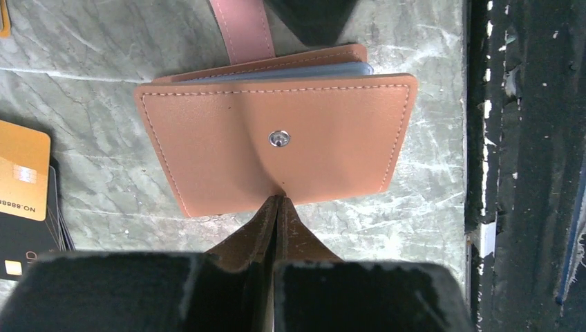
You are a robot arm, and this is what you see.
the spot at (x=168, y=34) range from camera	135 mm
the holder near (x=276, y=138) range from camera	121 mm
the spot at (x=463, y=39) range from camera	145 mm
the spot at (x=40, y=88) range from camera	141 mm
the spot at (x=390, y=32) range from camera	142 mm
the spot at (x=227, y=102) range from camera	109 mm
